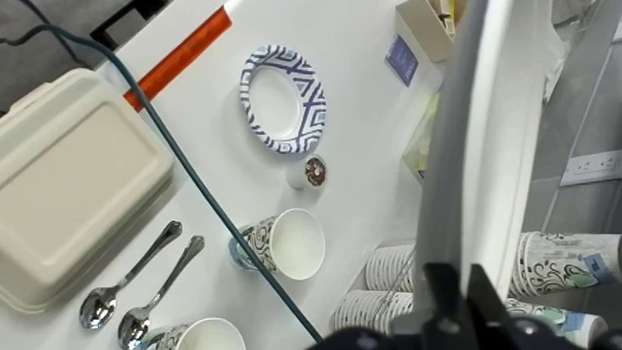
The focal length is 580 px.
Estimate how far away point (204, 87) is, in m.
0.757
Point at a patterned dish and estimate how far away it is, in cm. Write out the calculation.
Pixel: (278, 57)
Opposite edges: (265, 46), (300, 152)
Size in pixels = sqrt((300 - 265)^2 + (152 - 46)^2) = 112 px
Real size ≈ 15.1 cm
Distance = focal length * real size / size in pixels = 580 * 15.1 / 112 = 78.2 cm
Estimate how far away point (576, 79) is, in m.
1.240
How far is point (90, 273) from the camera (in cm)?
63.9
